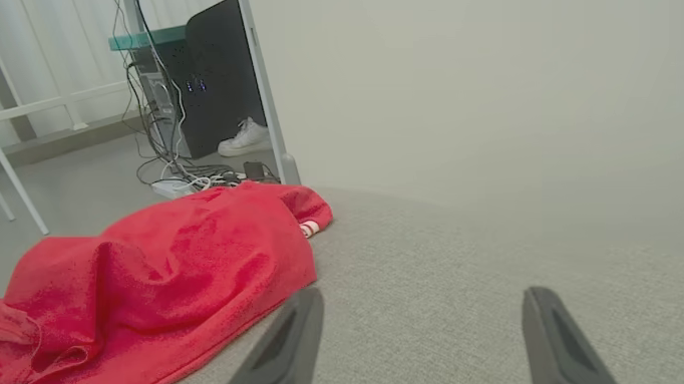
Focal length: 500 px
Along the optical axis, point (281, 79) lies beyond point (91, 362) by 78.7 cm.
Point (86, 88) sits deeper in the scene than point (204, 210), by 238.1 cm.
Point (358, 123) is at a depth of 96.7 cm.
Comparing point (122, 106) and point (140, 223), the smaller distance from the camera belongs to point (140, 223).
